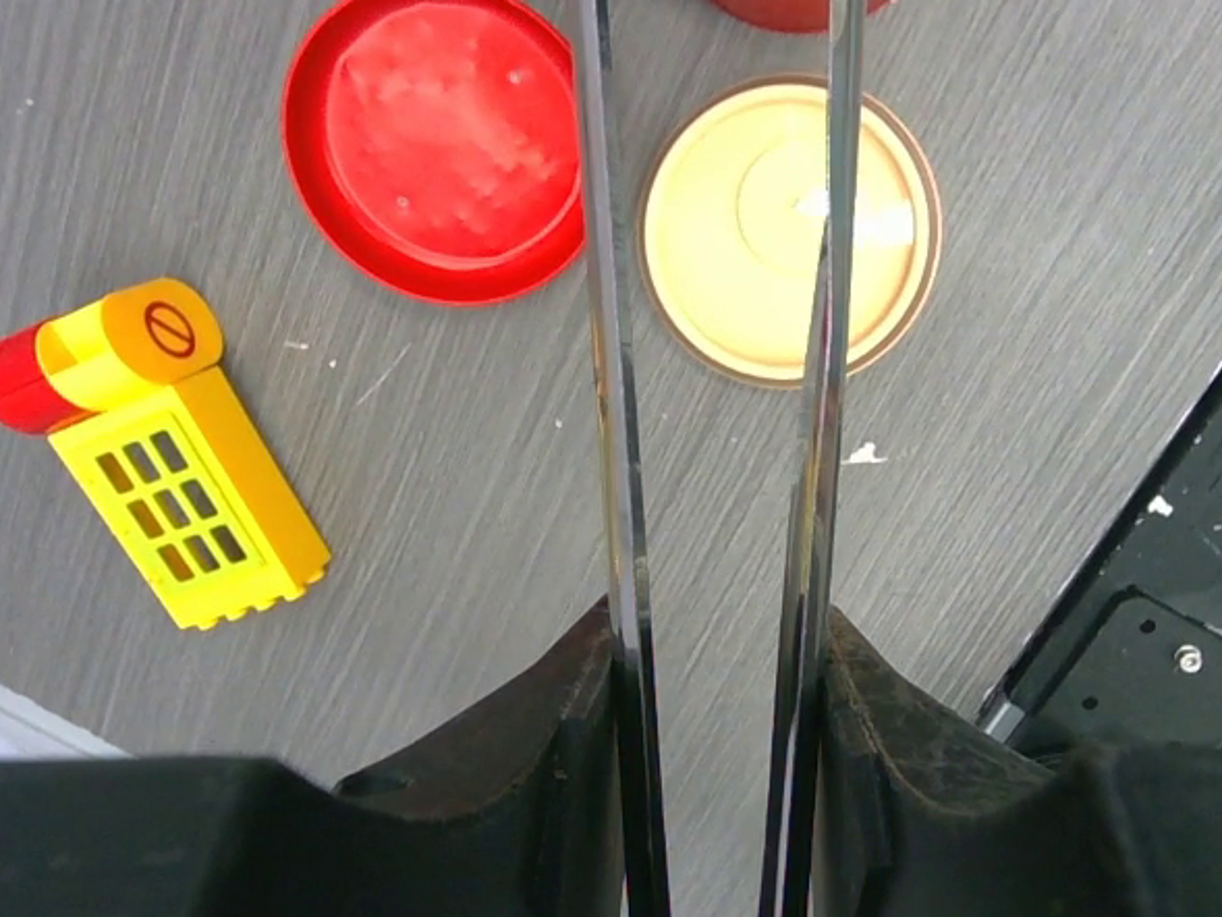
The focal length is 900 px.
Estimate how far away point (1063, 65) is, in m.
0.317
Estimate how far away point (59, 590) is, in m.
0.436
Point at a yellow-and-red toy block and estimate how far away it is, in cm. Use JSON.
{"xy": [104, 382], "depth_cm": 33.8}
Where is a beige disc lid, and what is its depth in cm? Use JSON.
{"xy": [733, 216], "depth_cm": 33.6}
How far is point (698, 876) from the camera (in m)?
0.433
